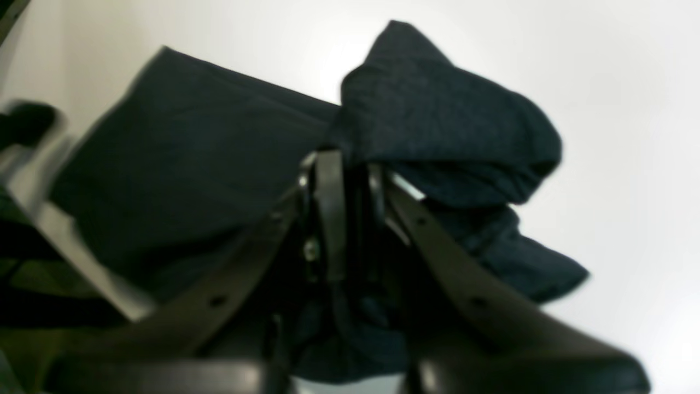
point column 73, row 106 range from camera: 30.5 centimeters
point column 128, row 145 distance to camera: 24.7 centimeters
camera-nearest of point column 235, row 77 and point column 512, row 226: point column 512, row 226
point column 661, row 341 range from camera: 17.2 centimeters
